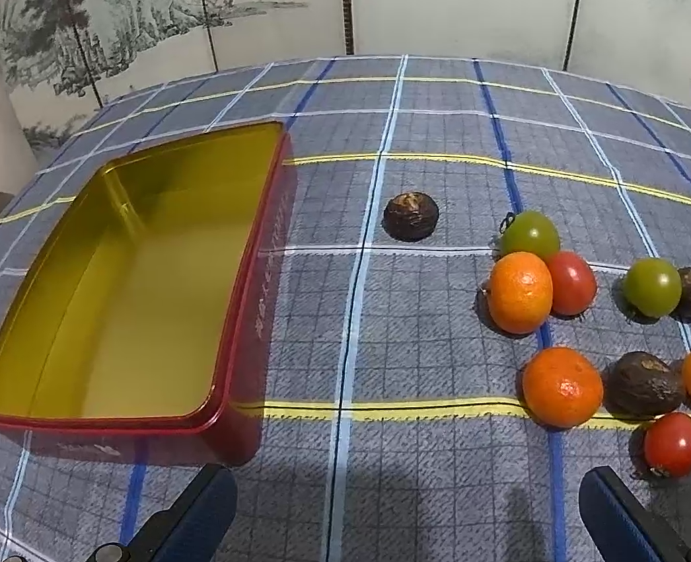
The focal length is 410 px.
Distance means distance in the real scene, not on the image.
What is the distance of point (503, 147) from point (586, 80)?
1.088 feet

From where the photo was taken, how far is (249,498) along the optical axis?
0.159m

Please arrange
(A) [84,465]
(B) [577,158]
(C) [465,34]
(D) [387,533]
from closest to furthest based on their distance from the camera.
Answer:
(D) [387,533]
(A) [84,465]
(B) [577,158]
(C) [465,34]

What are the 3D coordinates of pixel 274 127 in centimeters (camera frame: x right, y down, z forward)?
(-5.6, -11.7, 29.2)

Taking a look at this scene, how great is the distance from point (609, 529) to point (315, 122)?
1.345 ft

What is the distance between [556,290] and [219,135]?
267 millimetres

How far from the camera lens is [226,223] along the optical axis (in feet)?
0.962

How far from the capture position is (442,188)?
0.296 m

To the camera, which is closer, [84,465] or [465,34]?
[84,465]

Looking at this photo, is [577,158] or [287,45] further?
[287,45]

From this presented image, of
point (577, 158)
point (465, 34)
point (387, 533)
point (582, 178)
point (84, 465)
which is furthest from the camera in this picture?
point (465, 34)

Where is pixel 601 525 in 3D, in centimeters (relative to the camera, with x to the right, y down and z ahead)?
(6.2, 5.8, 7.1)

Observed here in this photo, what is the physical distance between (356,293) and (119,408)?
0.506ft

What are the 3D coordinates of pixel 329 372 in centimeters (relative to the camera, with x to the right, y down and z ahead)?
(-0.8, 4.5, 19.9)

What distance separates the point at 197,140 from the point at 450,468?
0.296 metres

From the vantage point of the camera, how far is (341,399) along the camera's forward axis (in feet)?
0.614

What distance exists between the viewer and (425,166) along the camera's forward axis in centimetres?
31.8

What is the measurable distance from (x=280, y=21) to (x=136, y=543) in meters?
1.107

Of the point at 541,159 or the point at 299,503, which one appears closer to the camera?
the point at 299,503

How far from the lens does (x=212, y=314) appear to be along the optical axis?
236mm

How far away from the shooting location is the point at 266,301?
21.4 centimetres

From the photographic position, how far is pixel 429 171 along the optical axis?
31.2 cm

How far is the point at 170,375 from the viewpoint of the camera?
21.0 cm
